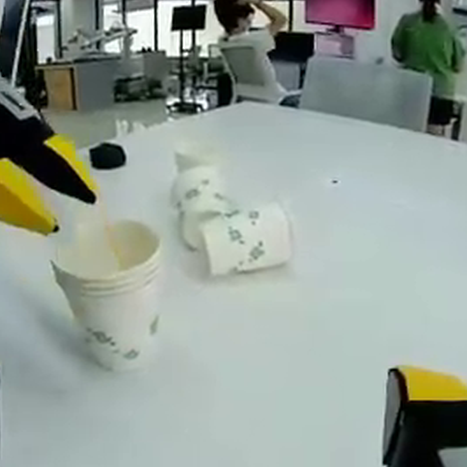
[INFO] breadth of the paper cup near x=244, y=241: 5.9 cm
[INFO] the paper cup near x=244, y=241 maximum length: 8.3 cm
